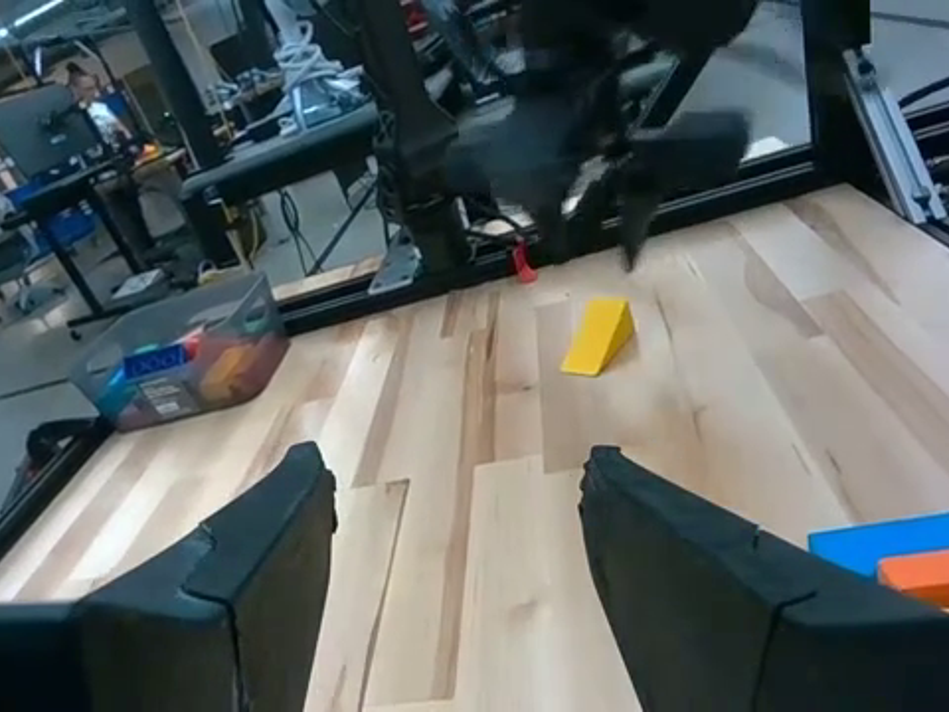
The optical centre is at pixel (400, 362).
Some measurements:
Prompt: Relative to the gripper's fingertips, what are the x, y and z of the orange bar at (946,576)? Camera axes x right, y down, z forward; units centimeters.
Response: [18.0, 5.6, 11.1]

